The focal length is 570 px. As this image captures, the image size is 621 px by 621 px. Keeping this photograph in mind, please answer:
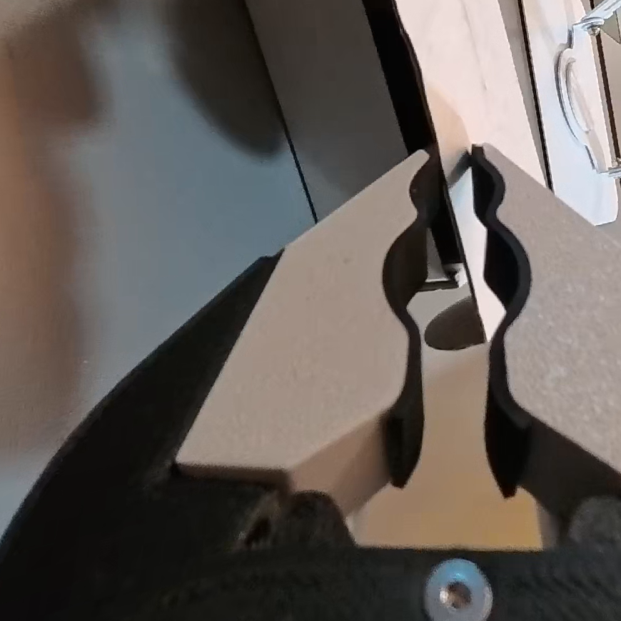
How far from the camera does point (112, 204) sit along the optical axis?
0.174 m

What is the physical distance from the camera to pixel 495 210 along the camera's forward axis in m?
0.109

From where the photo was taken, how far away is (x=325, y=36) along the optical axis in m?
0.181

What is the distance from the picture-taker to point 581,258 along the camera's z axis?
0.285ft

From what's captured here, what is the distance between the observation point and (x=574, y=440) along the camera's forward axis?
0.214ft

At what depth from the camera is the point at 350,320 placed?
0.086 metres

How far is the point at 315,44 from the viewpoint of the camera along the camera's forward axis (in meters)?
0.186

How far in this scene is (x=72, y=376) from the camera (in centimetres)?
16.7

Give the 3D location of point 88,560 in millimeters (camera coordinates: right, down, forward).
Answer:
(-20, 23, 69)

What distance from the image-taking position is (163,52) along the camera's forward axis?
183 millimetres

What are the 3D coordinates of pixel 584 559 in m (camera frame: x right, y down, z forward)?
(0.025, 0.023, 0.053)

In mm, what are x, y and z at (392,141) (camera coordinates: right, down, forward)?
(26, -55, 179)
